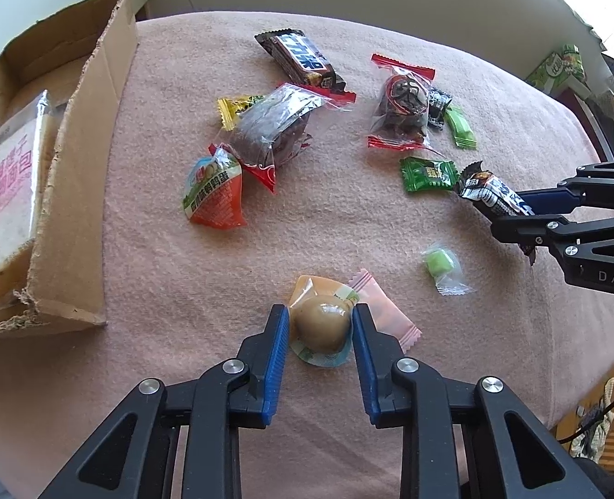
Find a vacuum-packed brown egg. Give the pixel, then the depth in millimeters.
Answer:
[321,323], 119 millimeters

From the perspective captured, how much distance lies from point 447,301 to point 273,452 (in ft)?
0.412

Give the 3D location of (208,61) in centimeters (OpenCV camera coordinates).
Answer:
(-7.7, -14.2, 17.2)

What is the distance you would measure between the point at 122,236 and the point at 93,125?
6.3 centimetres

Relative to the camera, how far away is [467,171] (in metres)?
0.164

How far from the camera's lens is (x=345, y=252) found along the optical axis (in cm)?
14.8

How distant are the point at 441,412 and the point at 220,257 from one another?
0.116 metres

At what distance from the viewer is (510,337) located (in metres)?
0.149

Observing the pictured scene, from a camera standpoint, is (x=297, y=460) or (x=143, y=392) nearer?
(x=143, y=392)

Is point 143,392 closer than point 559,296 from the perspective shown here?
Yes

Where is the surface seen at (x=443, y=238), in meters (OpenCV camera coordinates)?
(0.085, -0.006, 0.162)

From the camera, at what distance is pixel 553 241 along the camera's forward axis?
107 mm

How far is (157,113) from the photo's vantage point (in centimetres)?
15.4

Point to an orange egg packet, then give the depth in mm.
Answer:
(213,192), 128 mm

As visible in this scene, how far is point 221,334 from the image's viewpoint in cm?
12.5

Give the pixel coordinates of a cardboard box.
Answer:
[77, 174]

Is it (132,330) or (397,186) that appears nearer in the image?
(132,330)

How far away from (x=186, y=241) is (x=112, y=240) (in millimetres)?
46

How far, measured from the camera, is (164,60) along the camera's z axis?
16.9 centimetres

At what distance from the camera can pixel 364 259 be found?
148 mm
